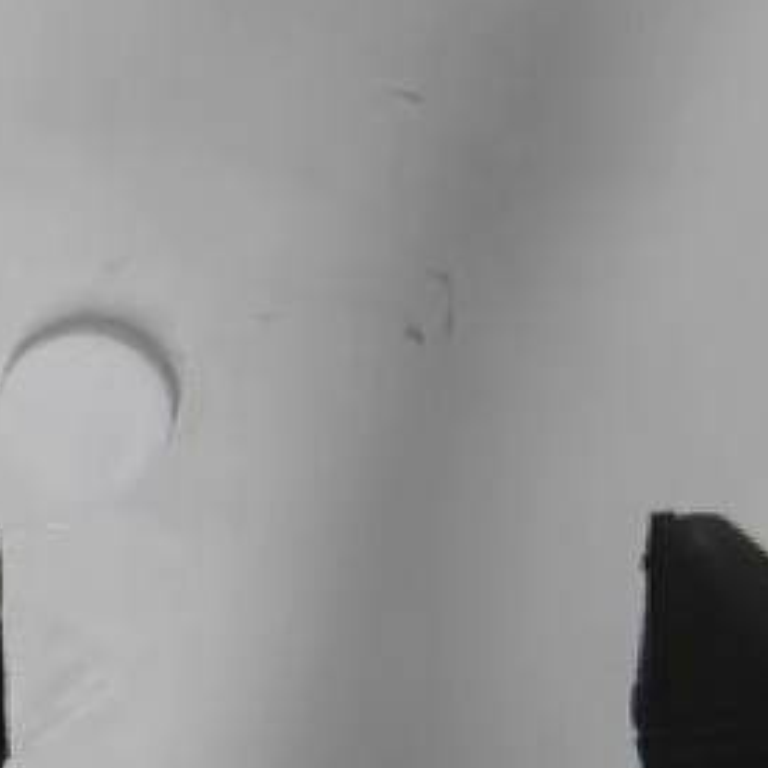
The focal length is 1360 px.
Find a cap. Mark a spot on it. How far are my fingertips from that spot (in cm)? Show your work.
Where the fingertips would meet: at (330, 625), depth: about 12.1 cm
Cap: at (90, 399), depth: about 30.7 cm
Forward = object depth - fingertip depth = 30.7 - 12.1 = 18.6 cm
Right of the fingertips: about -5.6 cm
Down from the fingertips: about -1.2 cm
Total distance = sqrt(forward^2 + right^2 + down^2) = sqrt(18.6^2 + (-5.6)^2 + (-1.2)^2) = 19.5 cm
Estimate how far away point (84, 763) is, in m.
0.325
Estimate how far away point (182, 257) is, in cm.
30.6
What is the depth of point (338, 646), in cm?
32.7
